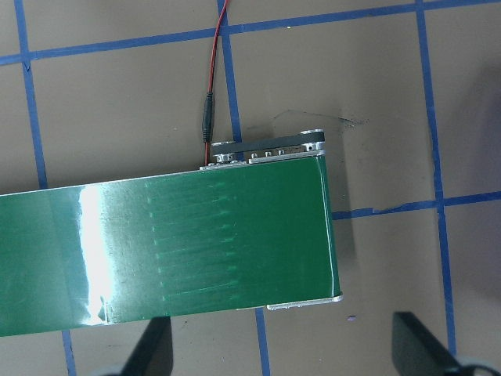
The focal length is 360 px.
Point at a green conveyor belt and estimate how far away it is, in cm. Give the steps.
Pixel: (218, 239)
Endpoints: (153, 177), (170, 315)
Apparent span = √((170 - 153)² + (315 - 177)²) = 139 px
True span ≈ 14.7 cm
Depth = focal length · true span / apparent span = 360 · 14.7 / 139 = 38.1 cm
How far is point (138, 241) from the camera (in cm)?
38.4
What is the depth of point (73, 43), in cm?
43.5
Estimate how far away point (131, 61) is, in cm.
43.7
